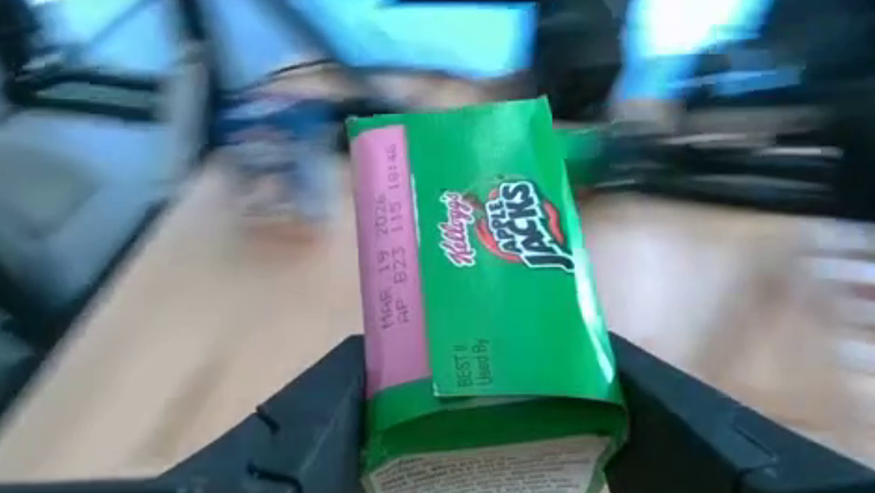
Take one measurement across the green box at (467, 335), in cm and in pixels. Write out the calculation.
Physical size ≈ 3.5 cm
Edges: (366, 347), (601, 320)
Apparent size = √((601 - 366)² + (347 - 320)²) = 237 px
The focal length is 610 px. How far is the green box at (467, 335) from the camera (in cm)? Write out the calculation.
Depth = focal length × physical size / apparent size = 610 × 3.5 / 237 = 9.0 cm
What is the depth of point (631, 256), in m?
0.533
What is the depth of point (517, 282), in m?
0.092
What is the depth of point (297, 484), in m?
0.060
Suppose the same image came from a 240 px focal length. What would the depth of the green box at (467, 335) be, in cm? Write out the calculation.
Depth = focal length × physical size / apparent size = 240 × 3.5 / 237 = 3.5 cm
